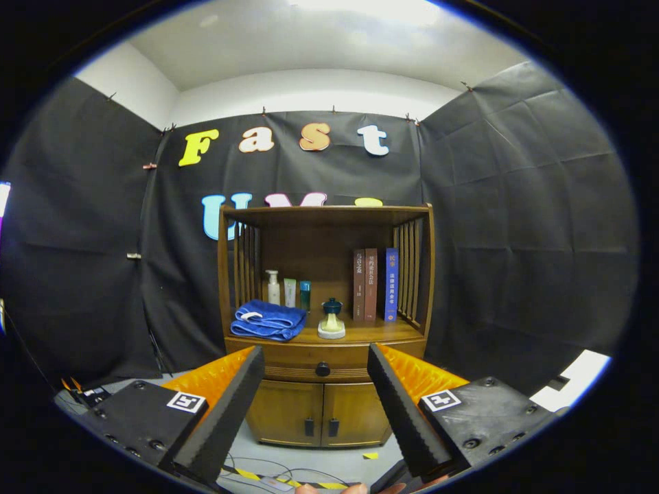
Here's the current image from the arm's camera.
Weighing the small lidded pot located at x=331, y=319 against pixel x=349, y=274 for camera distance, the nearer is the small lidded pot located at x=331, y=319.
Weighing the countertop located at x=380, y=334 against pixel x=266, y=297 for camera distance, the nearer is the countertop located at x=380, y=334.
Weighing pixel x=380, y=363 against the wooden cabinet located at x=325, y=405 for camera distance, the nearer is pixel x=380, y=363.
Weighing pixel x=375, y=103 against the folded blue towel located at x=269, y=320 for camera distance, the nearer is the folded blue towel located at x=269, y=320.
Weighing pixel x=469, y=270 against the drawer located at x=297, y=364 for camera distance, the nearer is the drawer located at x=297, y=364.
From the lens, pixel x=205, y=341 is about 45 in away.
